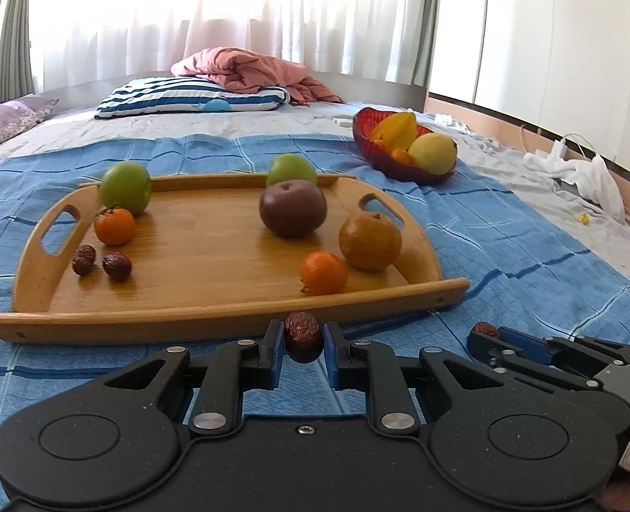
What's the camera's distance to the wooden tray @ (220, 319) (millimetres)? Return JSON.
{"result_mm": 185}
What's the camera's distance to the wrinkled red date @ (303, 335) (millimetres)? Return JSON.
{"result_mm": 130}
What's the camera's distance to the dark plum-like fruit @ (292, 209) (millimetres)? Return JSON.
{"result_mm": 285}
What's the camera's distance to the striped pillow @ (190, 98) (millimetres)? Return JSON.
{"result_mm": 921}
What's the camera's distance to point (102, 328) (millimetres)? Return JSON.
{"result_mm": 162}
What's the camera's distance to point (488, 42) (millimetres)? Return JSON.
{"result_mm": 1058}
